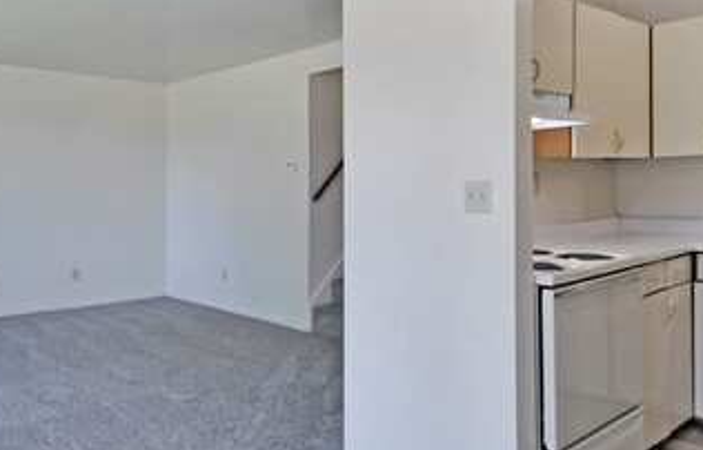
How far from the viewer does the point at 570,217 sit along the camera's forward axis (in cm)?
377

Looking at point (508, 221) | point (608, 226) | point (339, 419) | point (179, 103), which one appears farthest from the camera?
point (179, 103)

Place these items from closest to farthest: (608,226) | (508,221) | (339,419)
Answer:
(508,221) → (339,419) → (608,226)

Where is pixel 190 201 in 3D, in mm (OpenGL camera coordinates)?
(-1629, 245, -6485)

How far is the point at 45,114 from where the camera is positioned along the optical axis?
5811 millimetres

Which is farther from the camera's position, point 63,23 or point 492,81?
point 63,23

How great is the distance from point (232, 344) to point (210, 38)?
225cm

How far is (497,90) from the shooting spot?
217cm

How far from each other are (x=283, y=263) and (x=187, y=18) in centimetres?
220

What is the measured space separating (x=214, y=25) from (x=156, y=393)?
2411 mm

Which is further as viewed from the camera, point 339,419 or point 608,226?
point 608,226

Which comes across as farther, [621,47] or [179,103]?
[179,103]

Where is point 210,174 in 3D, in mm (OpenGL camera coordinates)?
(-1373, 493, -6236)

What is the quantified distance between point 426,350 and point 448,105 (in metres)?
0.88

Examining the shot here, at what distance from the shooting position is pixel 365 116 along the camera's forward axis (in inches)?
102

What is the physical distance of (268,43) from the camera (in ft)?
16.2

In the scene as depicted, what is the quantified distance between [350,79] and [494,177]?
78 cm

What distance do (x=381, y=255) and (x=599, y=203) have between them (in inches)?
77.5

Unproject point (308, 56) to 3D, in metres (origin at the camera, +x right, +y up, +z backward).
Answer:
(-0.36, 1.36, -5.20)

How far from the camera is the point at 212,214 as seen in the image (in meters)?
6.22

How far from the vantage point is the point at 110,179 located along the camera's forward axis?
20.7ft

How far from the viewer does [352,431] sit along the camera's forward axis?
8.86ft

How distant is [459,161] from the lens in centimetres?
229
